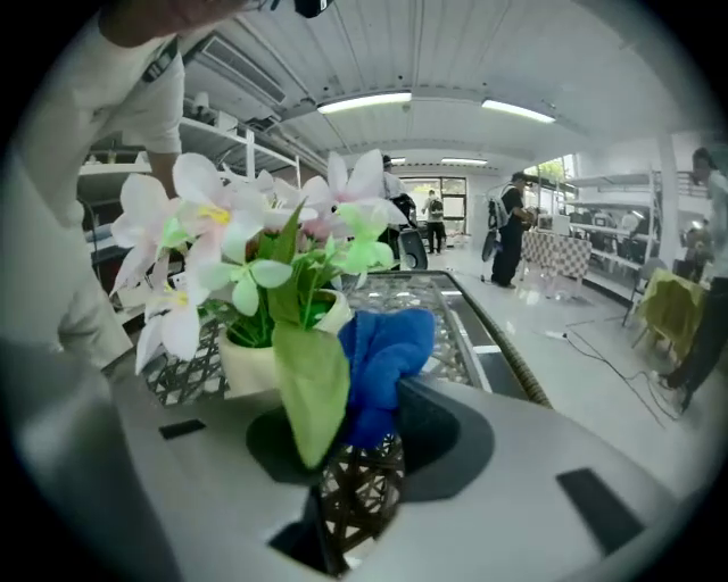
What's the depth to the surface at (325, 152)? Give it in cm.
369.6 cm
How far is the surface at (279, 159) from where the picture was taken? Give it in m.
1.813 m
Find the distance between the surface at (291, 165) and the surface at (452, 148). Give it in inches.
140.7 in
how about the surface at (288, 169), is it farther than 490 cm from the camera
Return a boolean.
false
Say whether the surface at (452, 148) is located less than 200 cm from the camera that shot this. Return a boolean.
false
